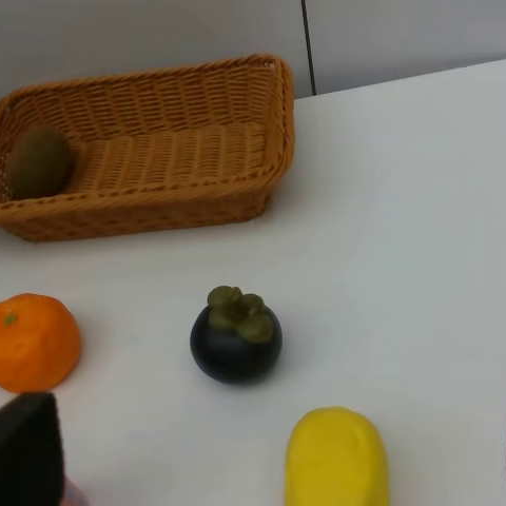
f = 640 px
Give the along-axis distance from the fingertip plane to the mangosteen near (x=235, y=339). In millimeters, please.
259

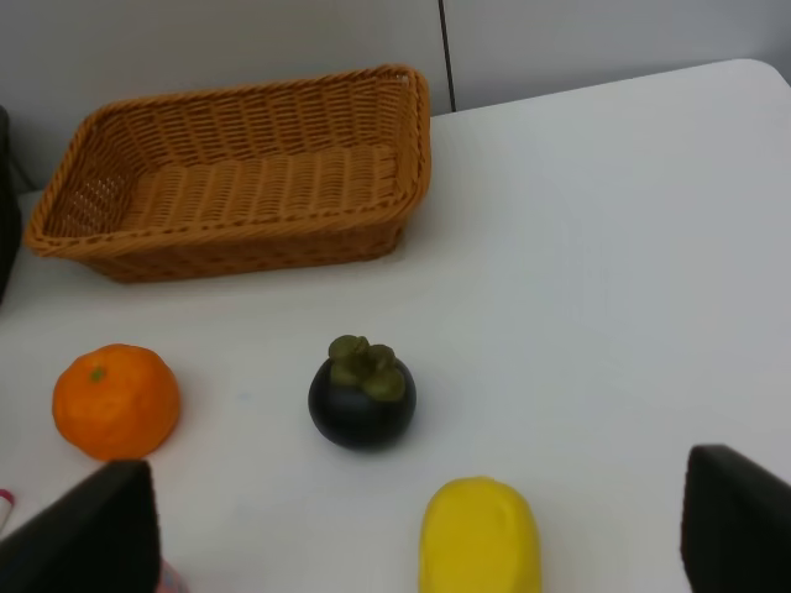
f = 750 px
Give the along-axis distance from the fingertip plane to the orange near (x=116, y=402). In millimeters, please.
287

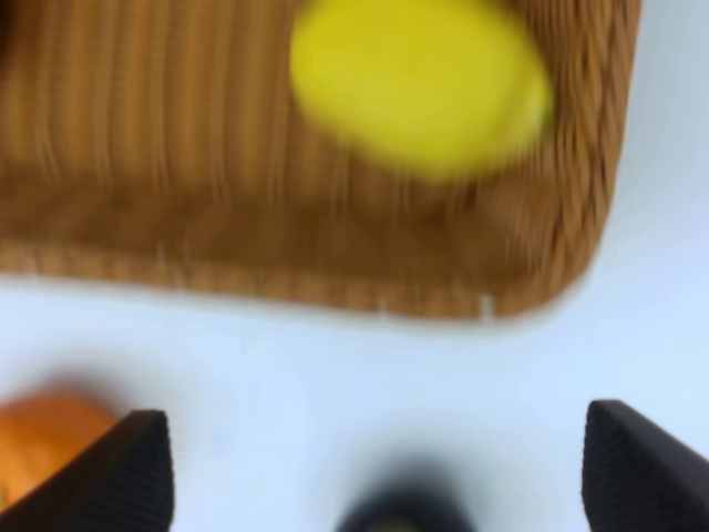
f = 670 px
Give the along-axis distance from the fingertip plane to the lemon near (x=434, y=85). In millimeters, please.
135

